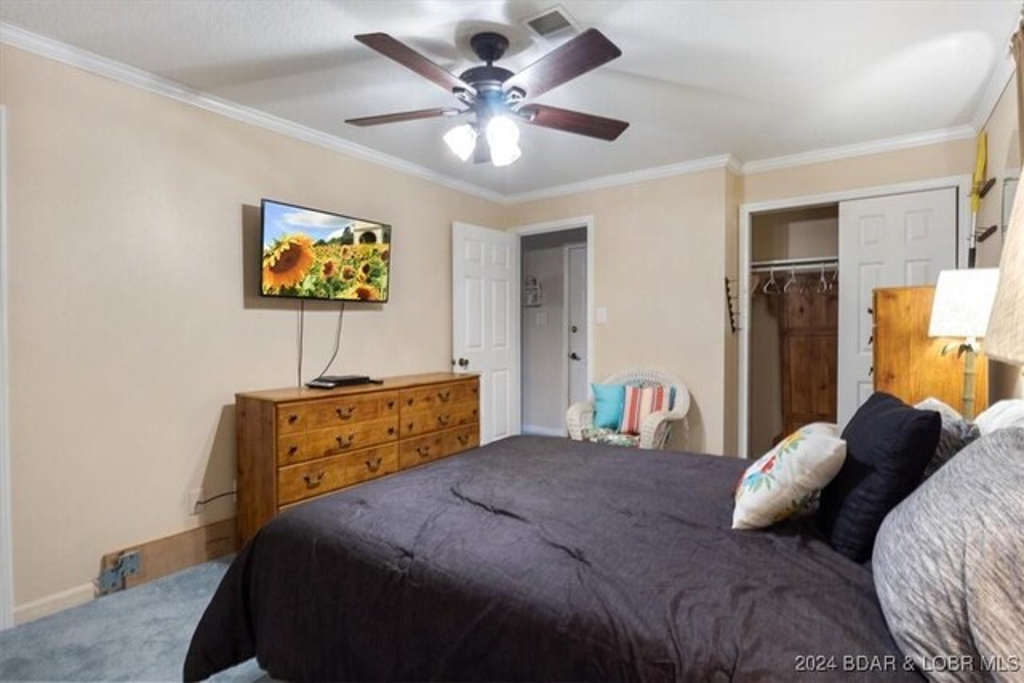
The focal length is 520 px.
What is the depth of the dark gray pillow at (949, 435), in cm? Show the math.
Endpoints: (926, 398), (925, 479)
Physical size ≈ 22.0 cm
Size in pixels = √((926 - 925)² + (479 - 398)²) = 81 px
Distance = focal length · physical size / size in pixels = 520 · 22.0 / 81 = 141.2 cm
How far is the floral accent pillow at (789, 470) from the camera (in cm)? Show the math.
Endpoints: (732, 528), (845, 440)
Physical size ≈ 37.8 cm
Size in pixels = √((845 - 732)² + (528 - 440)²) = 143 px
Distance = focal length · physical size / size in pixels = 520 · 37.8 / 143 = 137.5 cm
